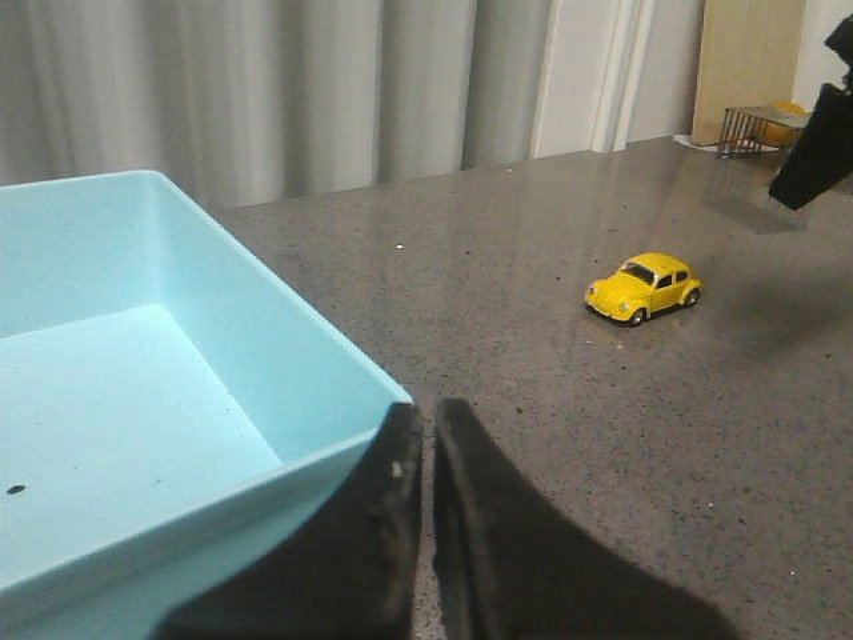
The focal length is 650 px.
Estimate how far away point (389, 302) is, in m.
0.525
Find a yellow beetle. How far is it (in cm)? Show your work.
Position in the image: (649, 283)
Endpoints: (592, 306), (691, 270)
Apparent span = √((691 − 592)² + (306 − 270)²) = 105 px
Actual span ≈ 9.0 cm
Depth = focal length × actual span ÷ apparent span = 650 × 9.0 ÷ 105 = 55.7 cm
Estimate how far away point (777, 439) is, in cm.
40.9
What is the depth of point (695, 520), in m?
0.343
